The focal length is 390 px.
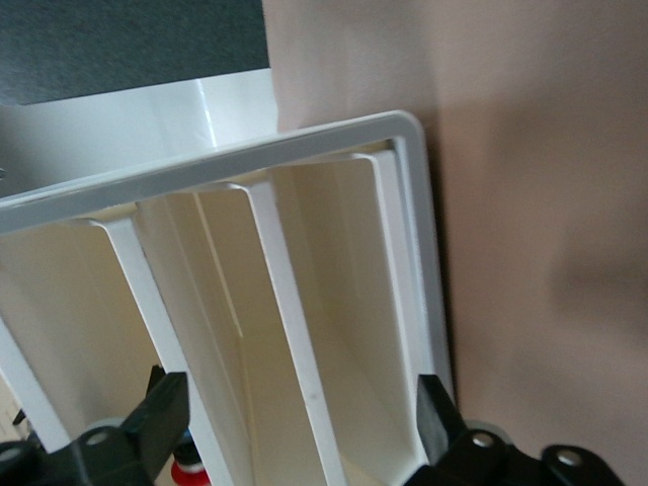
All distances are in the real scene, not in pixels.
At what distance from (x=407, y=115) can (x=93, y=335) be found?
0.235 metres

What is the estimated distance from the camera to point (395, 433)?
0.339 meters

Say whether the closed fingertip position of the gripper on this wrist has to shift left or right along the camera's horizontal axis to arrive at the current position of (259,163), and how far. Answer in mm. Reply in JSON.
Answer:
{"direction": "left", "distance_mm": 21}

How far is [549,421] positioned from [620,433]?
0.037 metres

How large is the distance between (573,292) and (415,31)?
146mm

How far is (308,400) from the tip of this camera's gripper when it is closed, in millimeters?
69

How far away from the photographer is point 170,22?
91.52 inches

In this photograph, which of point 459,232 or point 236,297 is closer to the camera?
point 459,232

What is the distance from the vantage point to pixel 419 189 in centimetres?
21.2

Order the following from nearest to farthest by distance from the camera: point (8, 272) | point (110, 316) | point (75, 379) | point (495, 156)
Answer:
point (495, 156) → point (8, 272) → point (75, 379) → point (110, 316)

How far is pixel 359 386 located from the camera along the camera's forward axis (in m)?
0.411

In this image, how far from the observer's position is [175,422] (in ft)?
0.459

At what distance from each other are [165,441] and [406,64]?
0.695 ft

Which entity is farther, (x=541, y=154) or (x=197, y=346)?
(x=197, y=346)

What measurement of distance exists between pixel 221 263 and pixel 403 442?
0.326 metres

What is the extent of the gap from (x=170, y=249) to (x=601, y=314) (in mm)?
225

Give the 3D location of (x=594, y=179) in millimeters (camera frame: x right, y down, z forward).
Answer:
(85, -21, 123)

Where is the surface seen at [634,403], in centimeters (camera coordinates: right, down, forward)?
(10.2, 5.2, 12.9)

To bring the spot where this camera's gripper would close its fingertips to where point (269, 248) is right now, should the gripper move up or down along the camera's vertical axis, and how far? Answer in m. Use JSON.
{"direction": "up", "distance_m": 0.062}

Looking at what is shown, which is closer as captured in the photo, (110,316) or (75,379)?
(75,379)

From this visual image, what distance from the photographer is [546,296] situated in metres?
0.156

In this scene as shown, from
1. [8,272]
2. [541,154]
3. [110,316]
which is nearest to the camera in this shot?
[541,154]

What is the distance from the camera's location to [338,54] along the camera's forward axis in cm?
31.0

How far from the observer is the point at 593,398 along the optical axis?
0.145m

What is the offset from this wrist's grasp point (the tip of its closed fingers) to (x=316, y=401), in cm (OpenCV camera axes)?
(0.4, 2.8, 6.5)

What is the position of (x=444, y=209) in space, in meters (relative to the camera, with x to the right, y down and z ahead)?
(0.065, -0.021, 0.215)

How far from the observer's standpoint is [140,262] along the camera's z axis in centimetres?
18.5
